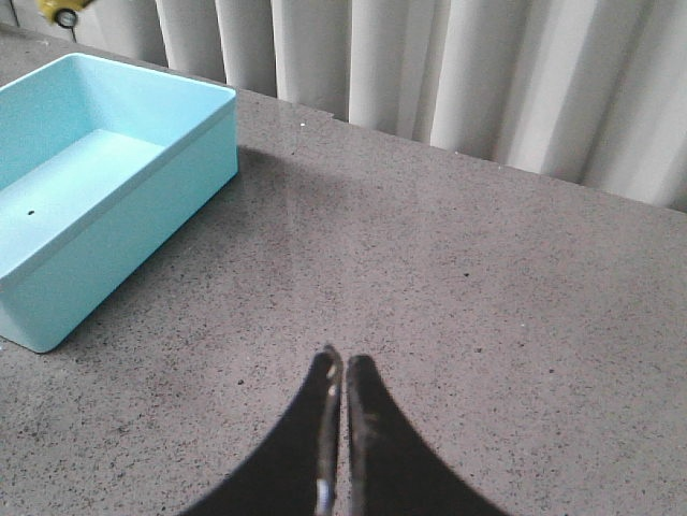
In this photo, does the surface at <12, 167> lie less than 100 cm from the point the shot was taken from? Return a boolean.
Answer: True
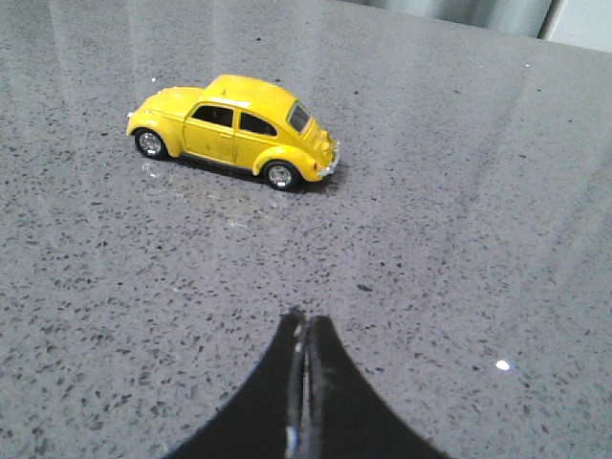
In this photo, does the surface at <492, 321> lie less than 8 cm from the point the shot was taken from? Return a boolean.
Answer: False
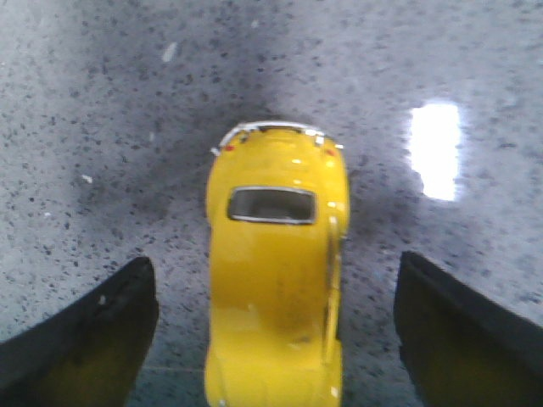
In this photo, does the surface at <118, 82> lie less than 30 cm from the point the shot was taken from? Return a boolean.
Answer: True
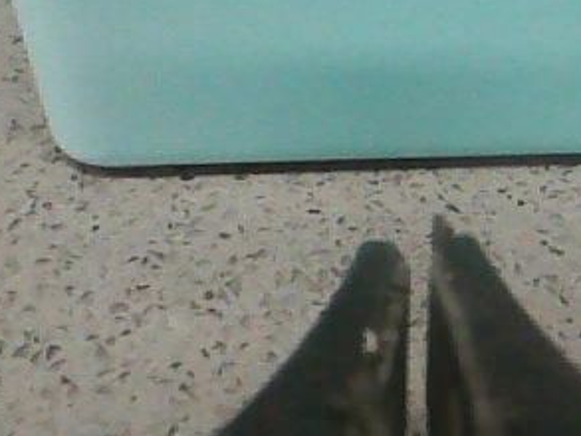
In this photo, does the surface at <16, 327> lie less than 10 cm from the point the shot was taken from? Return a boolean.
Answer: False
